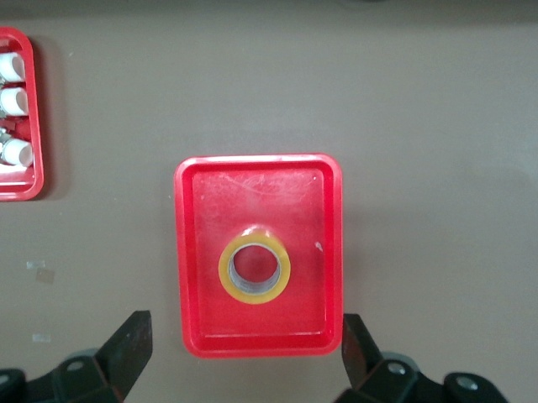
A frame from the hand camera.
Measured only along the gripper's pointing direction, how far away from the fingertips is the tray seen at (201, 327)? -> 376 millimetres.
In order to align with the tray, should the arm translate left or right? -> Left.
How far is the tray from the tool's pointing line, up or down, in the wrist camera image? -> Down by 199 millimetres.
